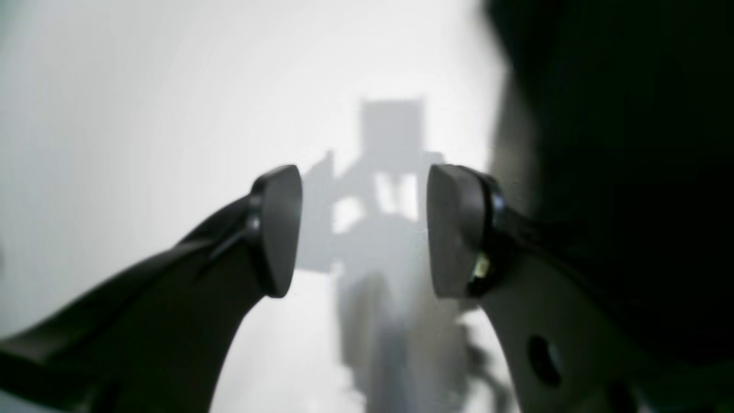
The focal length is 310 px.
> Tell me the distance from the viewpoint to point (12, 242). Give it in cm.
Depth: 25.4 cm.
